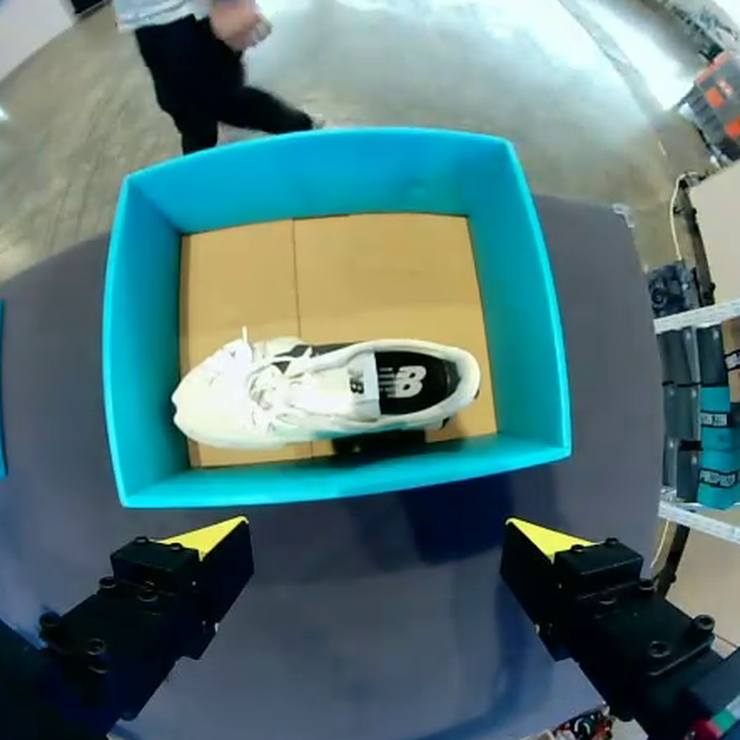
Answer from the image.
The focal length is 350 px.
Operator: With the shoebox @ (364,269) as the reference, is the shoe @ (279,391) down or up on screen?
Robot: down
Operator: When the box @ (353,171) is moved to the shoe, is the motion up or down in the image?
Robot: down
Operator: Would a 10 centimetres gap between the fingers be wide enough for the shoe? (Y/N)
Robot: Y
